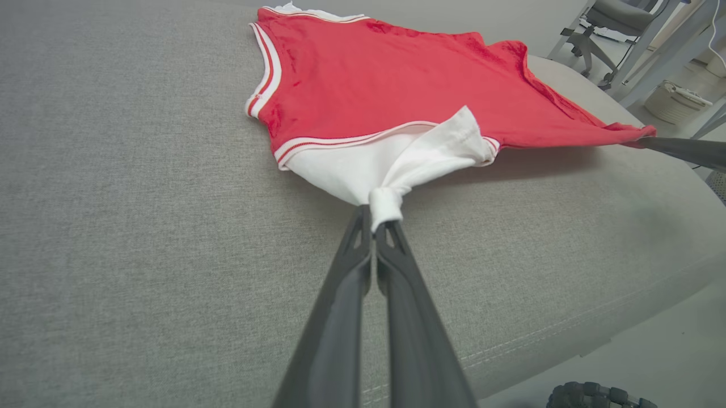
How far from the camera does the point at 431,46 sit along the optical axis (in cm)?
40.9

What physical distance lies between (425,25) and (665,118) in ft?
7.046

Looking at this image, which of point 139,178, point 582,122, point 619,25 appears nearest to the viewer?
point 139,178

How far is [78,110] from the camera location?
0.195 meters

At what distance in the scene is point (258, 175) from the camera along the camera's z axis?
0.202 m

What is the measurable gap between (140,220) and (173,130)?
7.6 centimetres

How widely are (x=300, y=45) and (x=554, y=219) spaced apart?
1.054ft

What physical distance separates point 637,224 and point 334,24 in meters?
0.442

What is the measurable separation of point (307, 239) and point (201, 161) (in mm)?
95

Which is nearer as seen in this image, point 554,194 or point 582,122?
point 554,194

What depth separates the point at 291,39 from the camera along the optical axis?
0.309m

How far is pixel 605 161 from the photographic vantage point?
35.0 cm

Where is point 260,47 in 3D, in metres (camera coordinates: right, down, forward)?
(-0.108, -0.155, 0.290)

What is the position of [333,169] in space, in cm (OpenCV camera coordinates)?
(-1.7, -1.4, 15.8)

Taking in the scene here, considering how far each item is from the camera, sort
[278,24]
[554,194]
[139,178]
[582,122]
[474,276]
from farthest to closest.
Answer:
[582,122] > [278,24] > [554,194] > [474,276] > [139,178]

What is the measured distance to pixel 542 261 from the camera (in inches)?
9.19

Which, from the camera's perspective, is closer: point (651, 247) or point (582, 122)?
point (651, 247)

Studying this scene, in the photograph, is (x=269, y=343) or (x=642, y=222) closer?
(x=269, y=343)

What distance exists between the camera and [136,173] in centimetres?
17.9

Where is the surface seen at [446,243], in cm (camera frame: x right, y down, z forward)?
(6.6, 3.8, 21.4)

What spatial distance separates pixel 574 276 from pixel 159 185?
0.335 meters

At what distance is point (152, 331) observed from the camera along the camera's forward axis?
0.458ft

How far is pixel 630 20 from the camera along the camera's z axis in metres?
1.635
